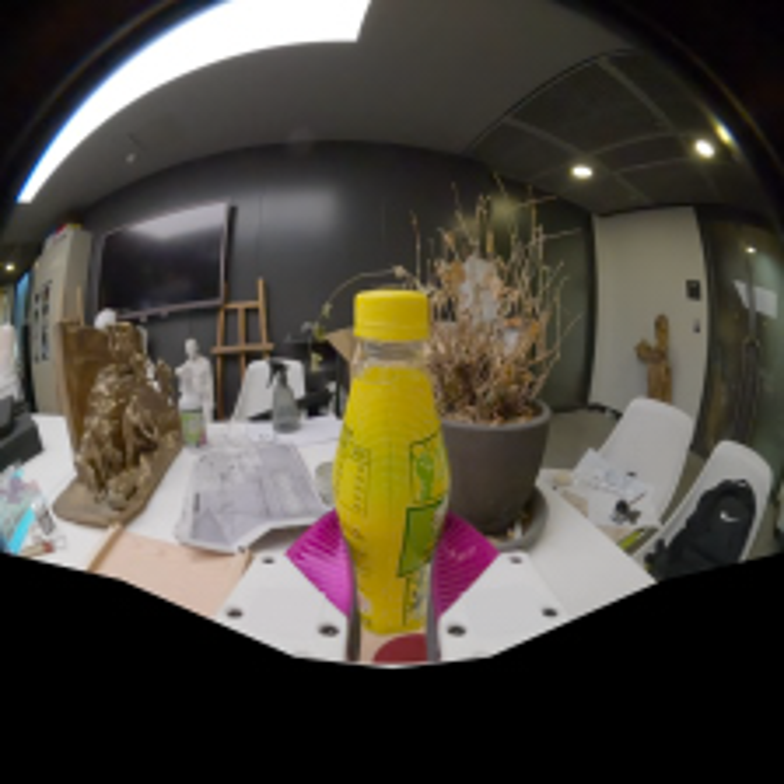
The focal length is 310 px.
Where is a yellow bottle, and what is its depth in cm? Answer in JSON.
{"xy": [390, 477], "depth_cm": 10.3}
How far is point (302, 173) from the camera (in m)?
2.012
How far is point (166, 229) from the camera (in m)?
1.739
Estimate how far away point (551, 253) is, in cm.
286.5
